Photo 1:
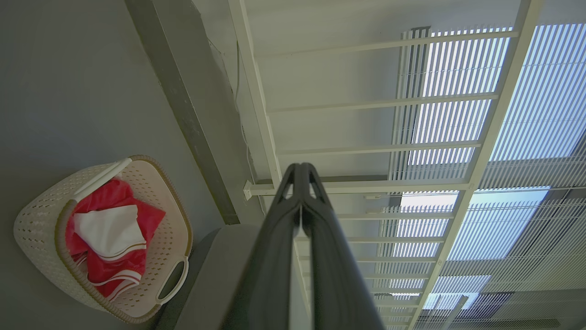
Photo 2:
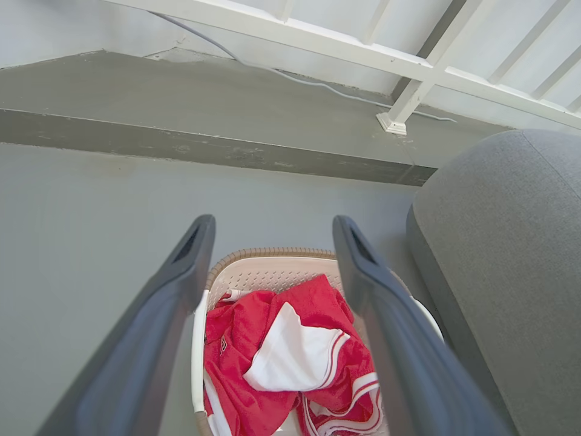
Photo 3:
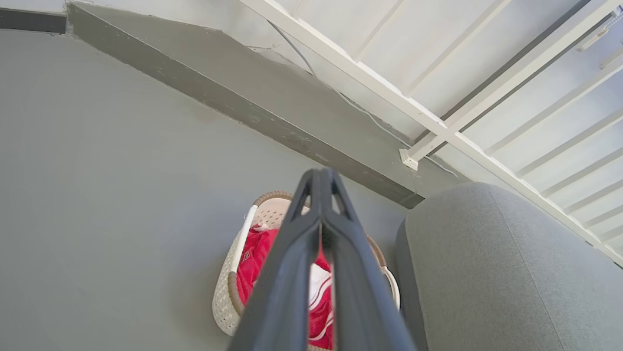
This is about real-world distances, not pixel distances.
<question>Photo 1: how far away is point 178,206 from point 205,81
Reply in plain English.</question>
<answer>About 46.9 centimetres, straight-line.</answer>
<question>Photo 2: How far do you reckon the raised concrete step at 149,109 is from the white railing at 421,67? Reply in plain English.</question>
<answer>About 61.6 centimetres.</answer>
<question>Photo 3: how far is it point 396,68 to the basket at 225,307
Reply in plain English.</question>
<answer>It comes to 95.6 centimetres.</answer>
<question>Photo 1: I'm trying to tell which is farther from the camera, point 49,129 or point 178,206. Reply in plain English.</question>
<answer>Point 178,206 is the farther one.</answer>
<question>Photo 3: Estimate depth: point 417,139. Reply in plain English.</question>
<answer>Roughly 116.6 centimetres.</answer>
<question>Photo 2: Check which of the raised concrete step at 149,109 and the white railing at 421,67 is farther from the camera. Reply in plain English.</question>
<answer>The white railing is the more distant one.</answer>
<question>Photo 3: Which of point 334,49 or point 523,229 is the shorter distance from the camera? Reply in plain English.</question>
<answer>Point 523,229 is in front.</answer>
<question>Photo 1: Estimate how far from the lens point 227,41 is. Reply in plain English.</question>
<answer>Somewhere near 87.4 centimetres.</answer>
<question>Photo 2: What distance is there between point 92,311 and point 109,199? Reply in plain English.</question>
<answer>About 19.7 centimetres, straight-line.</answer>
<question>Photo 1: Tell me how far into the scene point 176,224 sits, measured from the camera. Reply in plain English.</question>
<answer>Depth: 54.8 centimetres.</answer>
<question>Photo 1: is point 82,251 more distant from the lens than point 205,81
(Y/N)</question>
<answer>N</answer>
